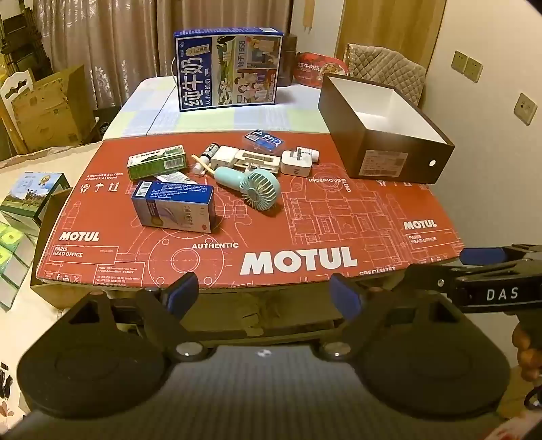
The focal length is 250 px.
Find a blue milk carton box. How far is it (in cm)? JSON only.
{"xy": [229, 69], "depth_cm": 57.7}
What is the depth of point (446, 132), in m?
0.87
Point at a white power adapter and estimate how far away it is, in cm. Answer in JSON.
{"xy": [298, 162], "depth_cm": 47.2}
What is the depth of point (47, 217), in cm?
54.3
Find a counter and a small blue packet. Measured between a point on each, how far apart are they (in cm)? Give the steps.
Counter: pixel (217, 115), depth ≈ 62.9 cm
Small blue packet: pixel (263, 139), depth ≈ 51.1 cm
Gap across the image ≈ 16.4 cm
Depth gap = 62.9 - 51.1 = 11.8 cm
Straight-line distance = sqrt(gap across the image^2 + depth gap^2) = sqrt(16.4^2 + 11.8^2) = 20.2 cm
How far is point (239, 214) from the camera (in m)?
0.41
